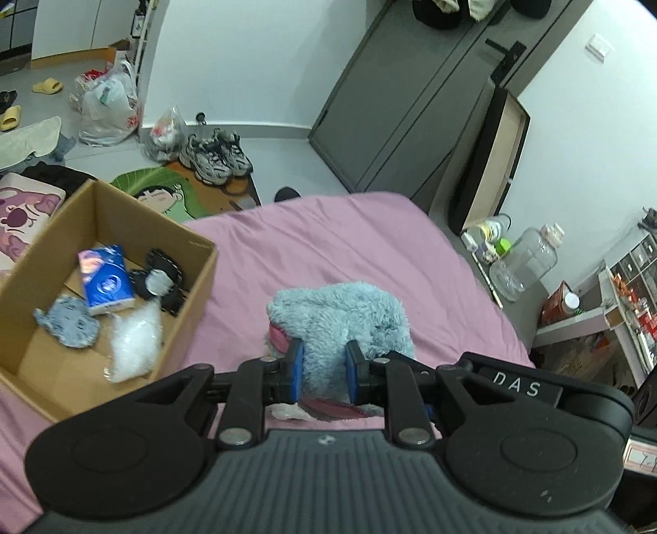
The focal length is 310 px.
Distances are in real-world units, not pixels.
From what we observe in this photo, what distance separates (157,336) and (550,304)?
0.86m

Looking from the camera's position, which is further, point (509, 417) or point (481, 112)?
point (481, 112)

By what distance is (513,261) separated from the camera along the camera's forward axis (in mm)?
604

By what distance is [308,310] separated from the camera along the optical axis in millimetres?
151

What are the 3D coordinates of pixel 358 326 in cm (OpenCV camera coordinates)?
(1.6, 2.5, 14.8)

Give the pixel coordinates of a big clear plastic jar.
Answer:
(530,258)

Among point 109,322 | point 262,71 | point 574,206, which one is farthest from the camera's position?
point 262,71

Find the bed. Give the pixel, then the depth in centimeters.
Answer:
(369, 238), 46.0 centimeters

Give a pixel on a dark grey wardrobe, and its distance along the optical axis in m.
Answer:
[410, 103], 1.018 m

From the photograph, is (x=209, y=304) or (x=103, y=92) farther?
(x=103, y=92)

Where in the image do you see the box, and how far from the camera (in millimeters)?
(197,284), 220 millimeters

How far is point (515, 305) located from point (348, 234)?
481mm

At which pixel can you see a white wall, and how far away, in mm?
[246,61], 928 mm

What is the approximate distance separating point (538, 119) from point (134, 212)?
104.3cm

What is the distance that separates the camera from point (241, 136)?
1.22 m

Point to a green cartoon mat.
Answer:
(164, 191)

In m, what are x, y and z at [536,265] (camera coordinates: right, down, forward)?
(0.469, -0.022, 0.563)

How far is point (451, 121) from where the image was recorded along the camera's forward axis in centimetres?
92.1

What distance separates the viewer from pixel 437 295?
1.501 feet

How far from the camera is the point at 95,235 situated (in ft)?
0.83

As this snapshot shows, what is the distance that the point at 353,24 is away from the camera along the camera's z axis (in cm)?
96.4

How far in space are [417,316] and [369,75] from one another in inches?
45.38

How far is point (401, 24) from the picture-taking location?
90.7 cm
